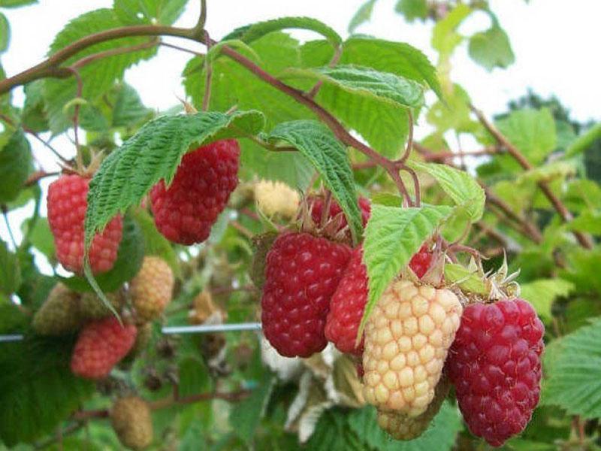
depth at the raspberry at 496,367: 32.5 centimeters
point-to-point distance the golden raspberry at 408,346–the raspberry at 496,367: 2.3 centimeters
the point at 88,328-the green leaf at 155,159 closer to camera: the green leaf at 155,159
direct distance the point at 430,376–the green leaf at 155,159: 7.3 centimeters
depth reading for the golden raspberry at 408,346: 31.3 centimeters
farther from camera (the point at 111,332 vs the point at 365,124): the point at 111,332
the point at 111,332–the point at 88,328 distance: 0.9 centimeters
